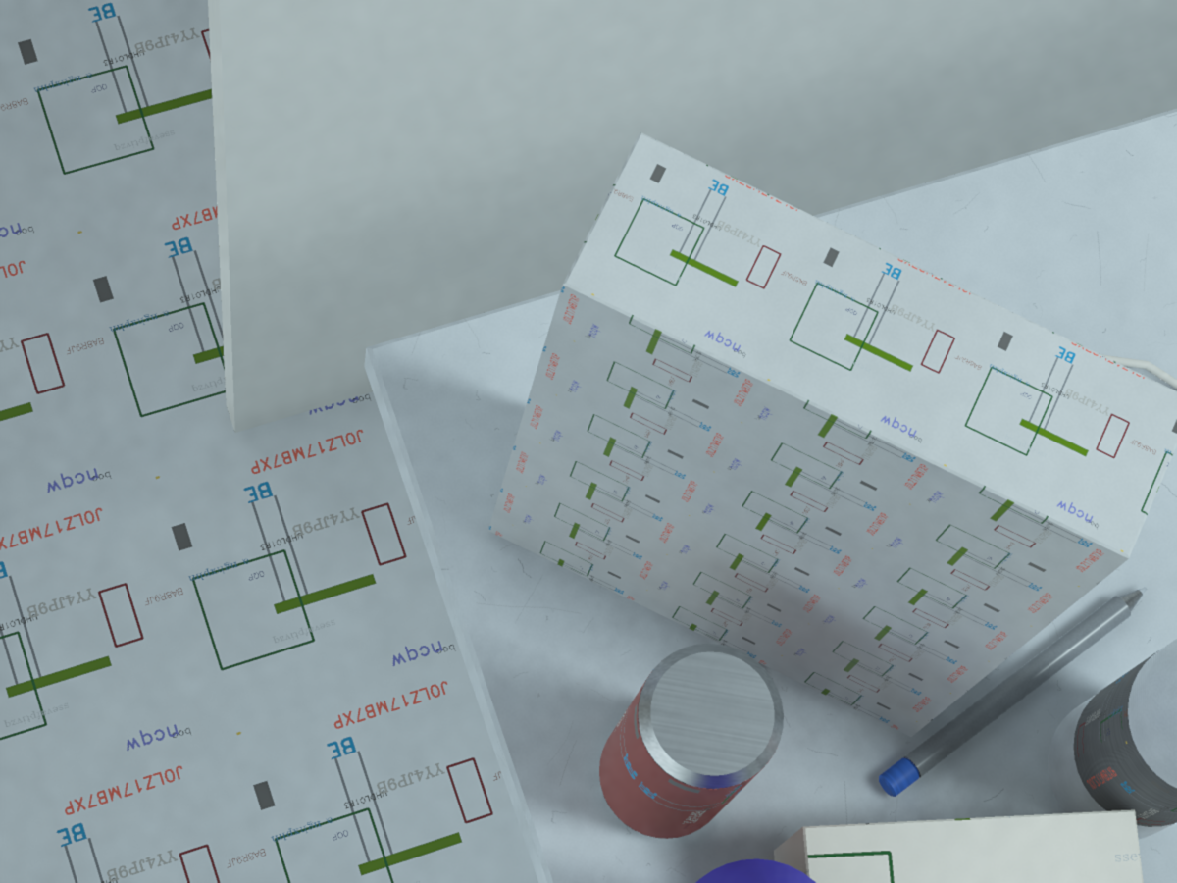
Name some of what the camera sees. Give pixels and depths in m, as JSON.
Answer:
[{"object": "can", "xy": [690, 740], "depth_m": 1.029}, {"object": "pen", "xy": [1008, 693], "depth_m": 1.175}]

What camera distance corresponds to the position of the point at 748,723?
103.3cm

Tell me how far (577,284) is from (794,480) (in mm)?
116

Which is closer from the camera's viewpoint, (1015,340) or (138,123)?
(1015,340)

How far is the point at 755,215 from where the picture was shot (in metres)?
0.897

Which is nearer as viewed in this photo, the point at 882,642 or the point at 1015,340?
the point at 1015,340

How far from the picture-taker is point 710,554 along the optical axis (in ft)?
3.514

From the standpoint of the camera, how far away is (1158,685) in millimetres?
1042

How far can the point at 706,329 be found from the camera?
88.4 cm

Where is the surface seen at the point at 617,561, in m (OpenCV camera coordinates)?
(0.011, 0.047, 1.136)

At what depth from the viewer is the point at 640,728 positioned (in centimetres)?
103.2

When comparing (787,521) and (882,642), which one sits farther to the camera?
(882,642)

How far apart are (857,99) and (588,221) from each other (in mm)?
177

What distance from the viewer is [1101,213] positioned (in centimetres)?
124.9

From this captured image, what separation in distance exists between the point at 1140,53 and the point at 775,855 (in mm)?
791

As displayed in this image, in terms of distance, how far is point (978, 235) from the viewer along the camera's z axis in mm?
1240

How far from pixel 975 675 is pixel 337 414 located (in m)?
0.912

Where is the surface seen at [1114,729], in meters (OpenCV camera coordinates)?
(0.198, 0.109, 1.086)
